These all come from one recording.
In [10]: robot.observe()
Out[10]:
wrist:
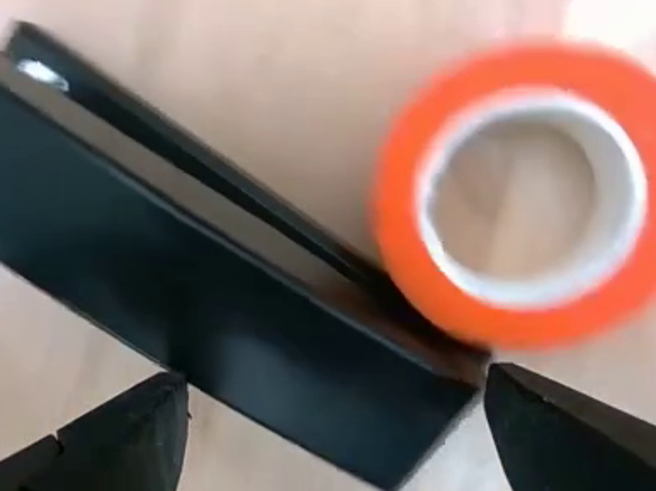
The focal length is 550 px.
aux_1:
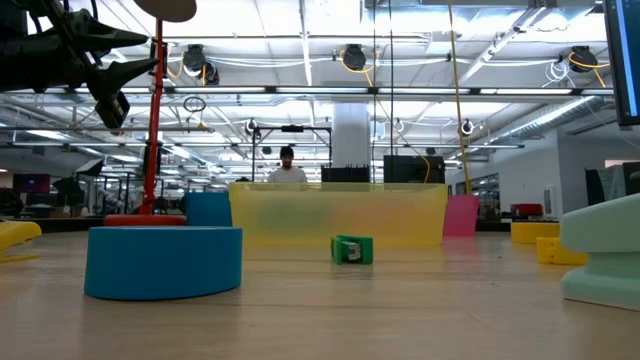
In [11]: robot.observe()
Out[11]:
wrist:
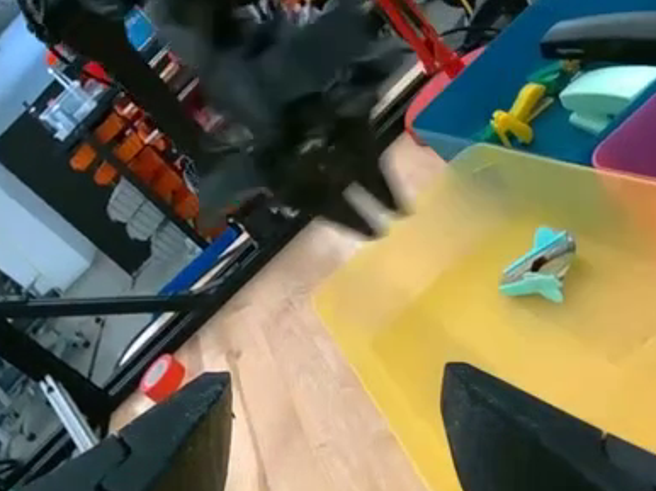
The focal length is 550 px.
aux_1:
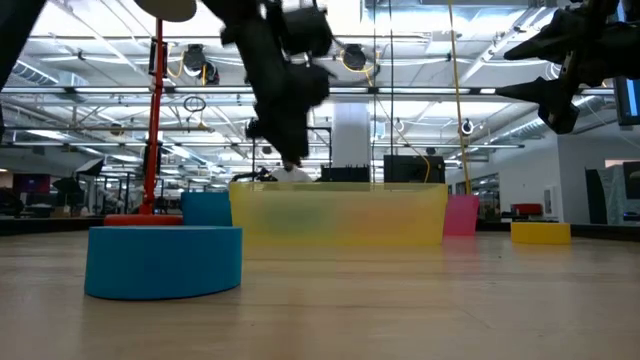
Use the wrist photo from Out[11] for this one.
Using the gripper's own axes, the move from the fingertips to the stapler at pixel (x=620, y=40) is 23.9 cm to the right, 8.9 cm up and 34.7 cm forward.
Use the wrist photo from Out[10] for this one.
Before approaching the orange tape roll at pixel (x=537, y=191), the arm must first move 5.0 cm to the right and 3.3 cm up.
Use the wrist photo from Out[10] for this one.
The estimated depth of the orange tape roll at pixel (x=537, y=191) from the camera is 13.0 cm.
